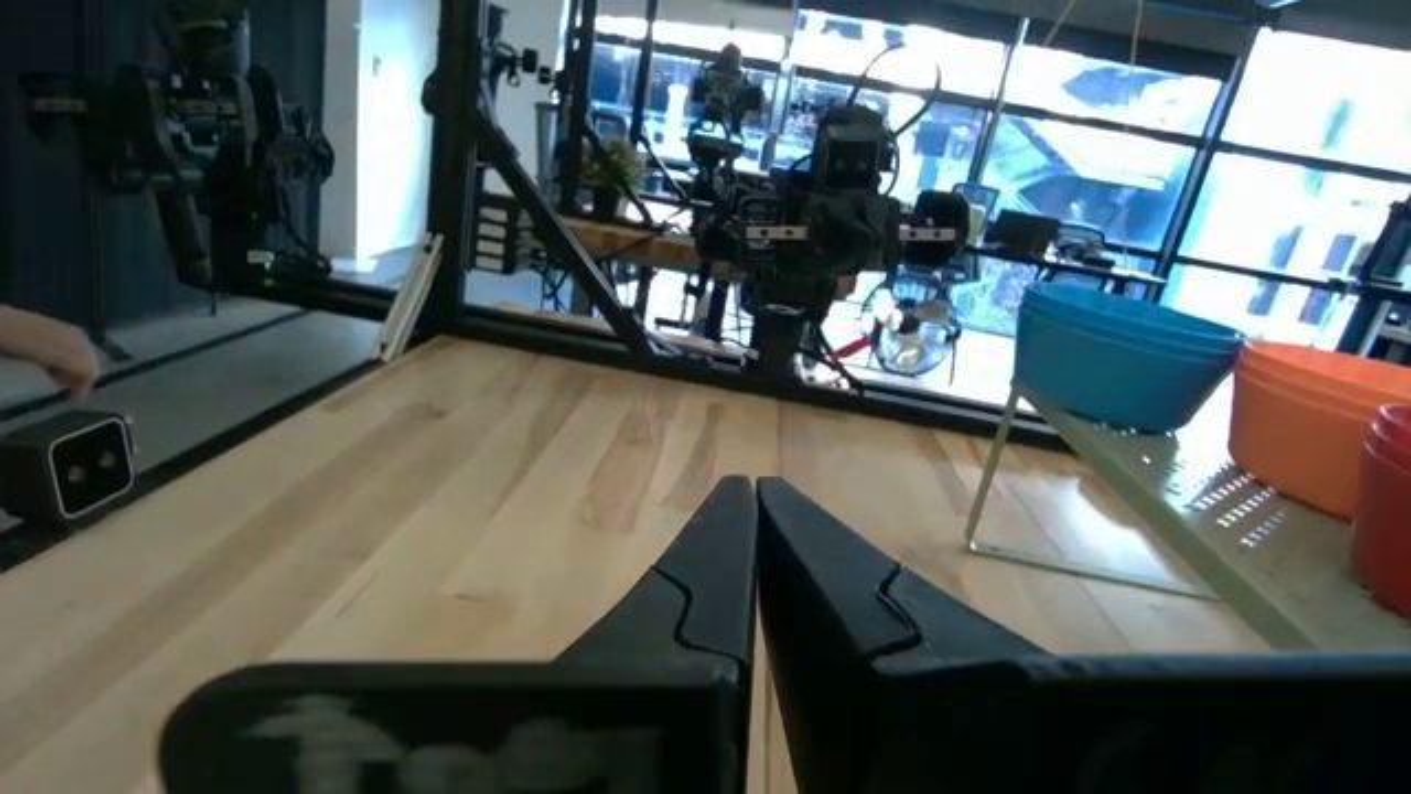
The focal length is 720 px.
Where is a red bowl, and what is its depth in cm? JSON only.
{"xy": [1383, 517], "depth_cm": 24.2}
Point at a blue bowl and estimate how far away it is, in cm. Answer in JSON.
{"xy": [1134, 387], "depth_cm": 37.4}
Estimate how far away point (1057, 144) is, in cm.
439.8
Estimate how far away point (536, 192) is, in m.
0.730
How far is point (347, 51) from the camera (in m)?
3.646
